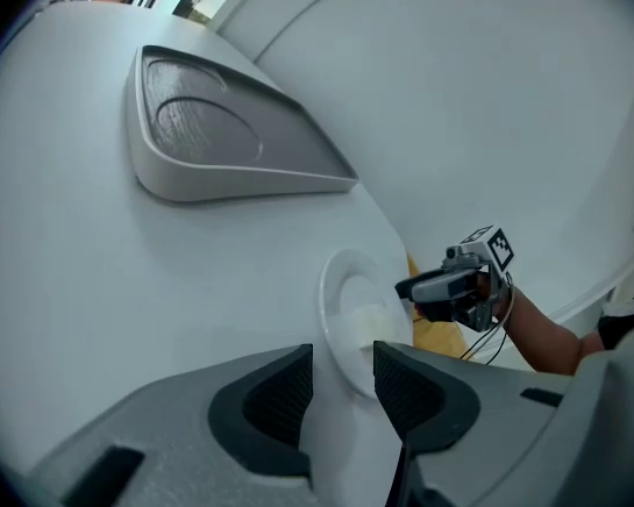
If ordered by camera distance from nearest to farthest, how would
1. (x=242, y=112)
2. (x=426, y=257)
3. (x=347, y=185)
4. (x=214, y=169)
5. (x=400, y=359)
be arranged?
(x=400, y=359), (x=214, y=169), (x=242, y=112), (x=347, y=185), (x=426, y=257)

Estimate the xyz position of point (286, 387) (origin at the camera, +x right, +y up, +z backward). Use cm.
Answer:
(-1.4, -5.7, -6.4)

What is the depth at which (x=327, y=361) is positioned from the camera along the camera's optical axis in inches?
4.83

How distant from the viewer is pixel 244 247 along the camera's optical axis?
120mm

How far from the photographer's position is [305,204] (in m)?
0.196

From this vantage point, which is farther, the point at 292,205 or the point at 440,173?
the point at 440,173

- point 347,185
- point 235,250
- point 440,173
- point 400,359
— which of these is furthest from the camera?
point 440,173

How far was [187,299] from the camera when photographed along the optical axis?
8.0 centimetres

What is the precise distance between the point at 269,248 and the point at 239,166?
0.062 metres

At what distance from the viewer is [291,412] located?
0.219 ft

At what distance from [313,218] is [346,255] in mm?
56

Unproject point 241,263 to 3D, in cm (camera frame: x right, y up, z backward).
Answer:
(-5.0, -0.6, -11.3)

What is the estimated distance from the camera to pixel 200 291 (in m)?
0.087

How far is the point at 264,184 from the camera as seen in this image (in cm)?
13.7

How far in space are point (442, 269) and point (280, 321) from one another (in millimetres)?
262

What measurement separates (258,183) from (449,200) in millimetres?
585

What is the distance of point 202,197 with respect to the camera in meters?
0.103

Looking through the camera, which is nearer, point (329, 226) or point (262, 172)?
point (262, 172)

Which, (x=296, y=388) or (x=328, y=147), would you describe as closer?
(x=296, y=388)

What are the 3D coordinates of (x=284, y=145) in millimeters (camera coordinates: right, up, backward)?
(-45, 140, -209)

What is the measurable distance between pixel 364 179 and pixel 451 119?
0.332 meters

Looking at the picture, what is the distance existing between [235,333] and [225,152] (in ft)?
0.430

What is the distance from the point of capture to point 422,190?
0.479 meters
